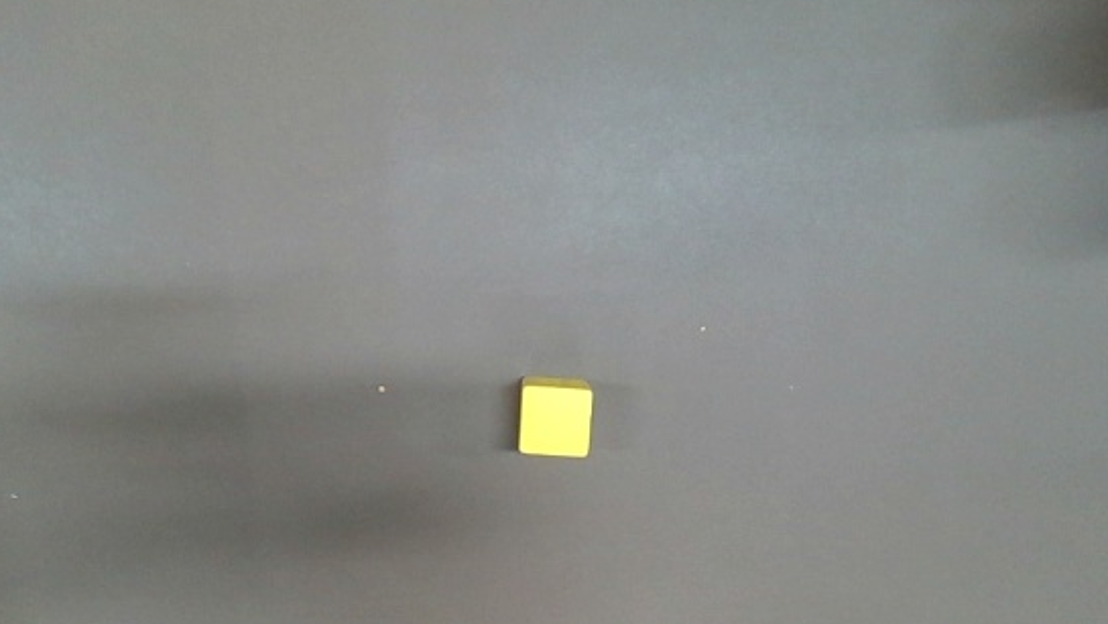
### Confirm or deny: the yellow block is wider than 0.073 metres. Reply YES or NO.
NO.

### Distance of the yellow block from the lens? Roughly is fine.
0.56 metres.

